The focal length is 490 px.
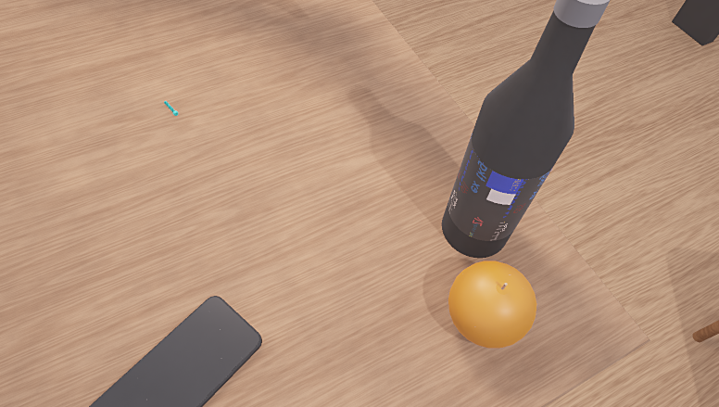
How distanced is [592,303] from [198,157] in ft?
1.556

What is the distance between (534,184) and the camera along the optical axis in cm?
42.0

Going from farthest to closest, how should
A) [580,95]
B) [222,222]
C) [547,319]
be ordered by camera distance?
[580,95] > [222,222] > [547,319]

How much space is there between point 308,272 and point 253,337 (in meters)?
0.087

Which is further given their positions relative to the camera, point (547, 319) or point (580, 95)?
point (580, 95)

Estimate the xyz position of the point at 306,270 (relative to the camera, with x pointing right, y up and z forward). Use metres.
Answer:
(-0.056, -0.070, 0.520)

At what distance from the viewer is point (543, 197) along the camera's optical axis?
1.560 metres

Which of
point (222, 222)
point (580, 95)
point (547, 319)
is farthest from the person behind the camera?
point (580, 95)

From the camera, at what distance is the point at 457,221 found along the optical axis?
502 mm

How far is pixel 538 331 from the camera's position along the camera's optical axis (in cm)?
49.3

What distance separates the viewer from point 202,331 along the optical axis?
0.474m

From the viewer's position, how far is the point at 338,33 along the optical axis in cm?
72.4

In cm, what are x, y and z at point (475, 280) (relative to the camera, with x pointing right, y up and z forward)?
(10.6, -7.0, 44.5)

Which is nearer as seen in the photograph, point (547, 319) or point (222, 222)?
point (547, 319)

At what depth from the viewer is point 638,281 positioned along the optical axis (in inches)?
55.71

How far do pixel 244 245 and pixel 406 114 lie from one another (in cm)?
27.0

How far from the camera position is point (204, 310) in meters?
0.485

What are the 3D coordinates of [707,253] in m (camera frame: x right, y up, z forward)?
(1.058, -0.152, 1.472)

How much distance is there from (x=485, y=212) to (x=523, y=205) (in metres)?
0.034

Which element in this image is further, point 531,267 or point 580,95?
point 580,95

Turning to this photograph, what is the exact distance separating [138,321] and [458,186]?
0.340 metres

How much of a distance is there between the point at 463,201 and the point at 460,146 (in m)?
0.162

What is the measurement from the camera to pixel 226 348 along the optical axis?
466 mm
